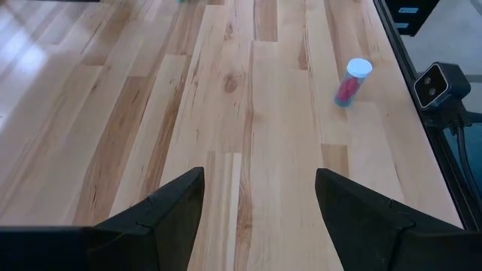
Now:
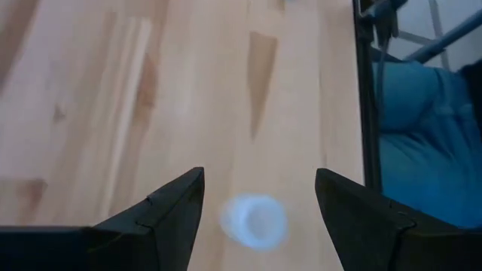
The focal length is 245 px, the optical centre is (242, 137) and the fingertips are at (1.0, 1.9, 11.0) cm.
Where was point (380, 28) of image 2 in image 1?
[449, 117]
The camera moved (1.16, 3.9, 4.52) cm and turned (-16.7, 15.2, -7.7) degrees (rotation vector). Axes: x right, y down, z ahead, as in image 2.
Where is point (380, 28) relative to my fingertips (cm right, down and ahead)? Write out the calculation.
Match in image 1: (449, 117)
Lens distortion: small
Corrected for the turn = (449, 117) rotated by (16.7, -15.2, 7.7) degrees = (368, 72)
Parallax in y = 72 − 28 = 44 px
Pixels from centre = 72 − 137 = -65 px
Depth = (focal length × move down − pixels from centre × move ahead) ÷ parallax = (245 × 3.9 − (-65) × 4.52) ÷ 44 = (955.5 − (-293.8)) ÷ 44 = 1249.3 ÷ 44 = 28.4 cm
Right of the camera ≈ 16.2 cm
Down from the camera ≈ -12.9 cm
From the fingertips = (right, down, depth) − fingertips = (16.2, -12.9, 28.4) − (1.0, 1.9, 11.0) = (15.2, -14.8, 17.4) cm
Between the fingers? no
